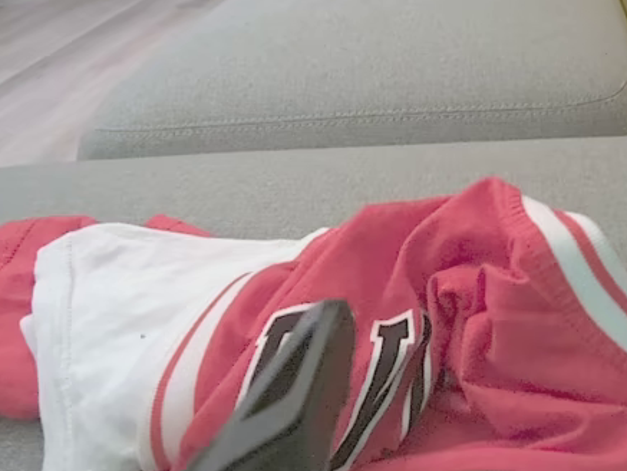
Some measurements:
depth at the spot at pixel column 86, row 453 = 24 cm
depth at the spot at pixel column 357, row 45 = 71 cm
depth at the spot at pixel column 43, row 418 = 27 cm
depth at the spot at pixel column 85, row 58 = 228 cm
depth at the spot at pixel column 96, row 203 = 47 cm
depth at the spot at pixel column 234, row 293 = 24 cm
